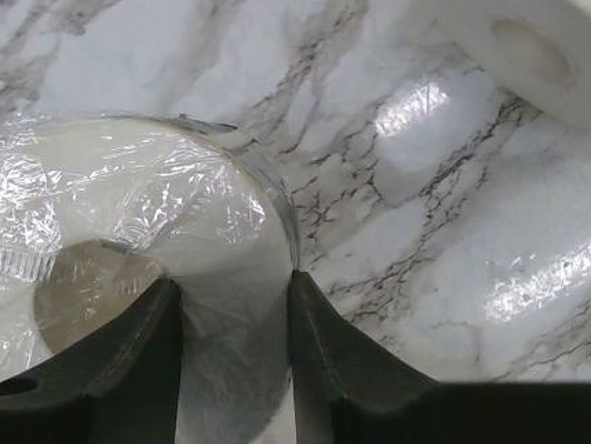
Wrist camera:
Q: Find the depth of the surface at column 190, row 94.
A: 0.291 metres.
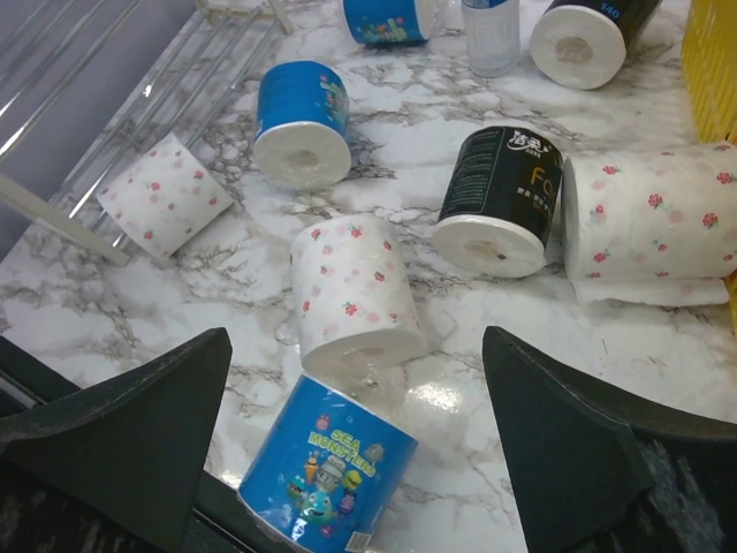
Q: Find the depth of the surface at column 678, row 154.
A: 0.344 metres.
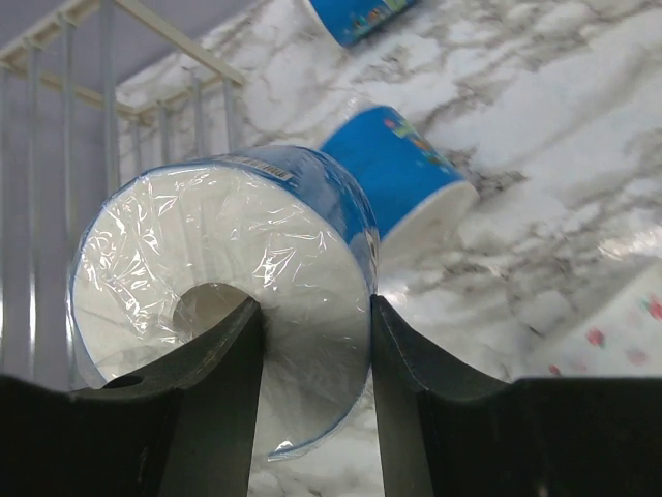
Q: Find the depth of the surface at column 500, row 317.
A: 0.365 metres.
